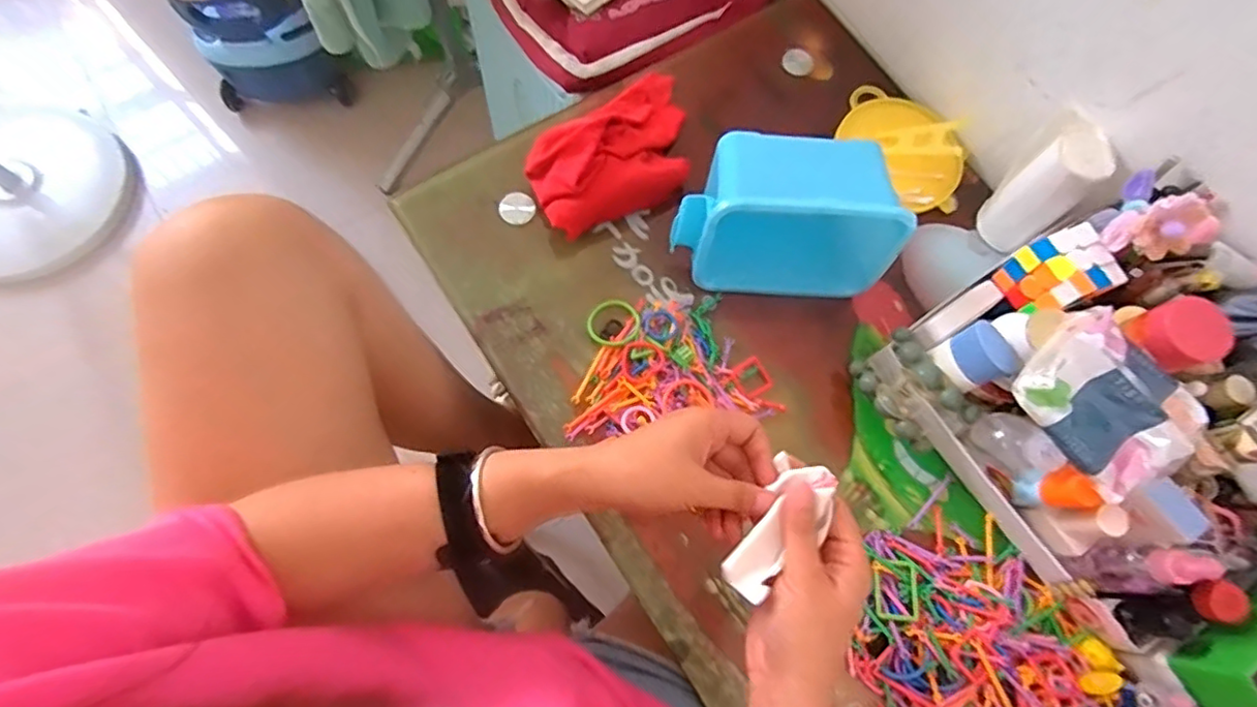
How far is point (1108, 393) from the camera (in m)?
0.421
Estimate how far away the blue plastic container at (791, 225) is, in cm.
57.0
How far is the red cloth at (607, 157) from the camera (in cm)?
60.9
